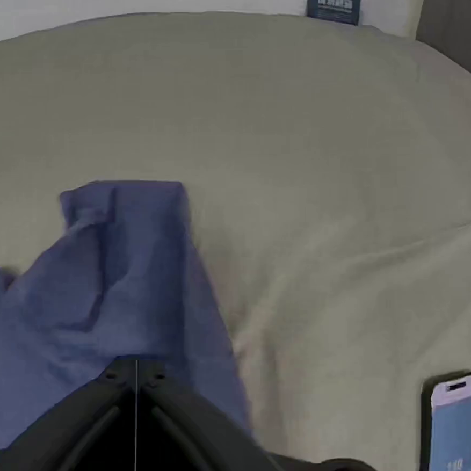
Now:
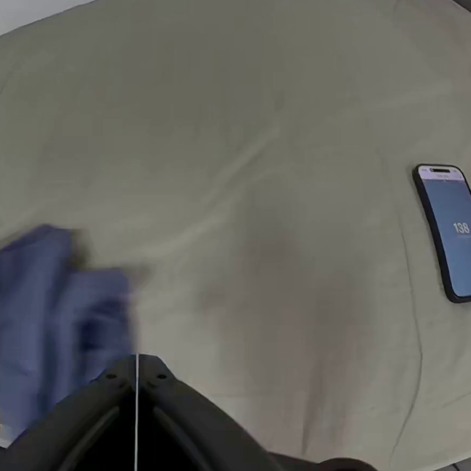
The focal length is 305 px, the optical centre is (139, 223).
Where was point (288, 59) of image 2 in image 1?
[288, 174]
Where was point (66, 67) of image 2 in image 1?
out of view
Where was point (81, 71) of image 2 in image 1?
[3, 144]
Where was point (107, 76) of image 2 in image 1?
[29, 163]
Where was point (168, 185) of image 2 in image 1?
hidden
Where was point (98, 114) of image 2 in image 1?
[1, 237]
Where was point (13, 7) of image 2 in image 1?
out of view
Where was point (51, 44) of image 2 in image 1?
out of view
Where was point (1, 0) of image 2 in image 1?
out of view
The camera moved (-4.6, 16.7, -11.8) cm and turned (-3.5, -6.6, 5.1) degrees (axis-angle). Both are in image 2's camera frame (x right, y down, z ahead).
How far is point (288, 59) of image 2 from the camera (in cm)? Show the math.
In image 1: (288, 174)
Lens distortion: too large to triangulate
Estimated depth ≈ 38.5 cm
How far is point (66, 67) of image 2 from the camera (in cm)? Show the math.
In image 1: out of view, so can't triangulate
Estimated depth ≈ 56.0 cm
